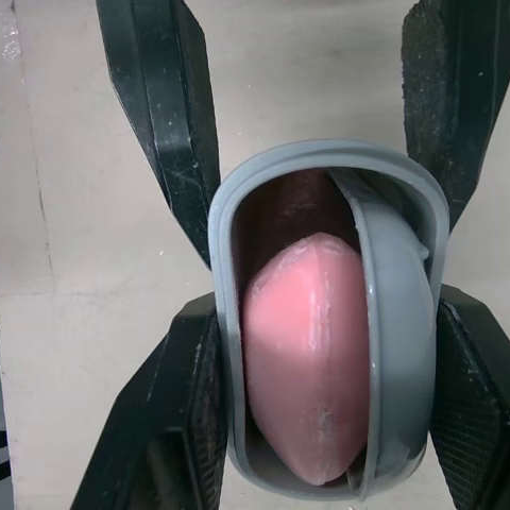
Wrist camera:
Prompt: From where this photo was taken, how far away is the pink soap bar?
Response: About 6.2 cm.

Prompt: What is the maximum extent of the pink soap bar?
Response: About 4.0 cm.

